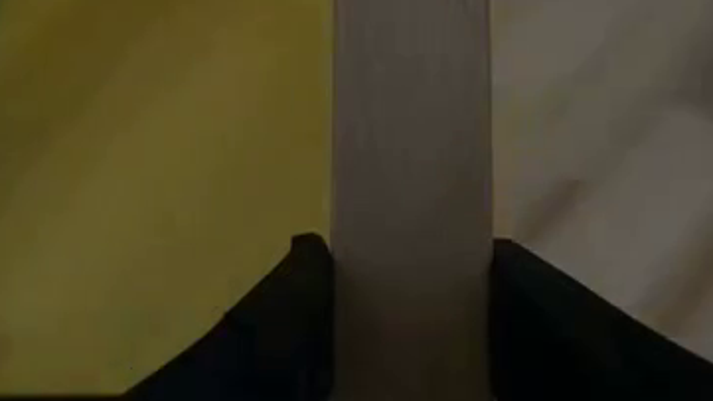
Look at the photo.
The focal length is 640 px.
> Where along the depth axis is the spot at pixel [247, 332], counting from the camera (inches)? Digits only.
2.8
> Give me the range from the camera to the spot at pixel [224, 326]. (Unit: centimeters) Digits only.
7.4
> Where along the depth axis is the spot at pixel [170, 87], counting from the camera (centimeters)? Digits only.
25.9
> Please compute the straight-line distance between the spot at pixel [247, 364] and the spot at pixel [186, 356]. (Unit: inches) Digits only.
0.3
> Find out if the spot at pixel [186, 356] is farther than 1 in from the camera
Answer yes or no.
Yes
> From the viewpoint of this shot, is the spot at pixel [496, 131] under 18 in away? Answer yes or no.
Yes
